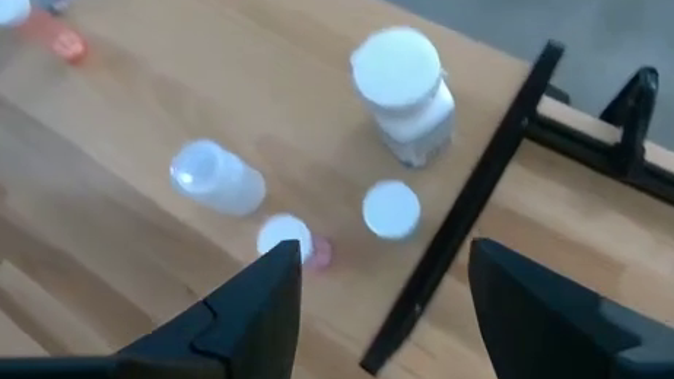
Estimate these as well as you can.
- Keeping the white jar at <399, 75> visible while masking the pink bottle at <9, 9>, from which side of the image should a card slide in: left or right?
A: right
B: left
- B
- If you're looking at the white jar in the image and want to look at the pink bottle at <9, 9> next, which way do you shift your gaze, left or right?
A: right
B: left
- B
